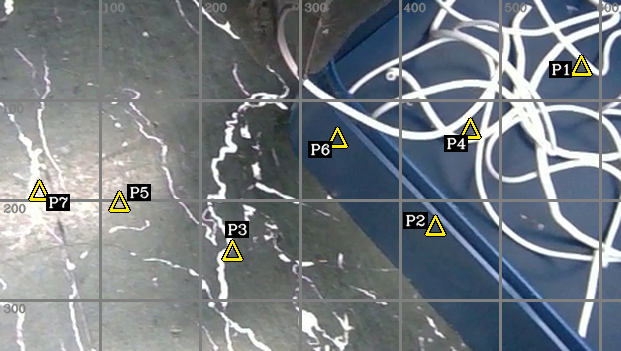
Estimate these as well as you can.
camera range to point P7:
19.1 cm
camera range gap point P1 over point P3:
4.3 cm
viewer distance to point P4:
22.3 cm
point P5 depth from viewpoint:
19.5 cm
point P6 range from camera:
17.3 cm
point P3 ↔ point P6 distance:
5.7 cm
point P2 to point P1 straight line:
12.6 cm
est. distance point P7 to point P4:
15.8 cm
